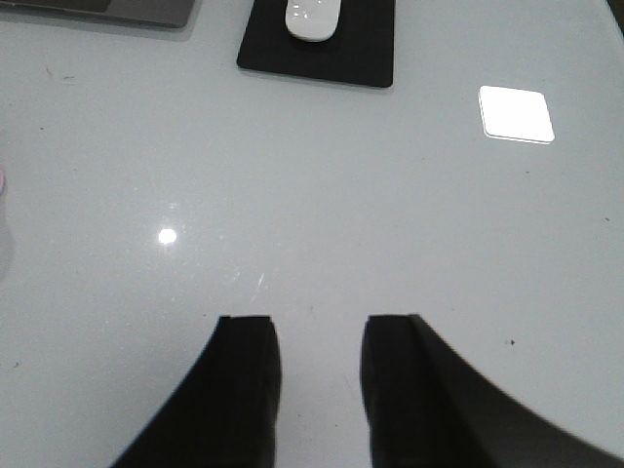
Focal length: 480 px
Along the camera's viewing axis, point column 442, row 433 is 8 cm out.
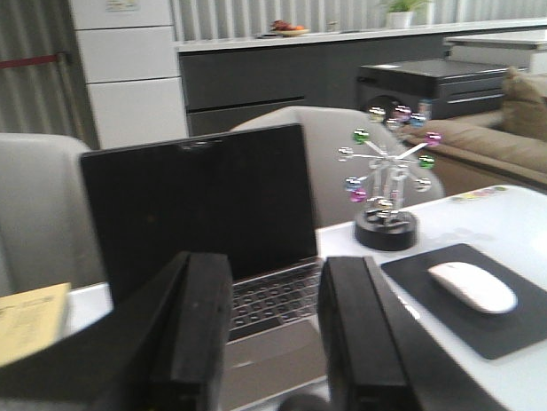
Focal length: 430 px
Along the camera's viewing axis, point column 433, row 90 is 179 cm out.
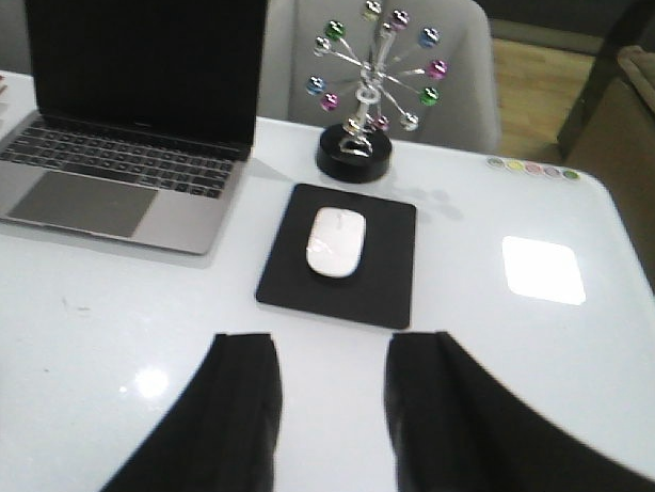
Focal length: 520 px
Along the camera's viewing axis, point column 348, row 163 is 68 cm out.
